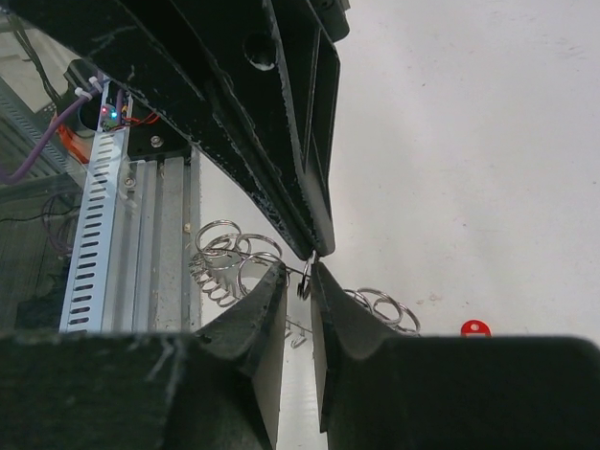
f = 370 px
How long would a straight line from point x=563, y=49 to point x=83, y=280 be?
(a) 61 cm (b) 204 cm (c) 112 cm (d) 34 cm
(a) 61 cm
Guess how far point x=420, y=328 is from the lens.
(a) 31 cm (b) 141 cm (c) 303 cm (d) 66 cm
(a) 31 cm
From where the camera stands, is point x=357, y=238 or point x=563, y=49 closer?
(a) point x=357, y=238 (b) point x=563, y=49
(a) point x=357, y=238
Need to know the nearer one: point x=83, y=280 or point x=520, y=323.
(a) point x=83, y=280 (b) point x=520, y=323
(b) point x=520, y=323
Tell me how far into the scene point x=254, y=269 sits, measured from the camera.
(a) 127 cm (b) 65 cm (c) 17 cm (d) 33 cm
(d) 33 cm
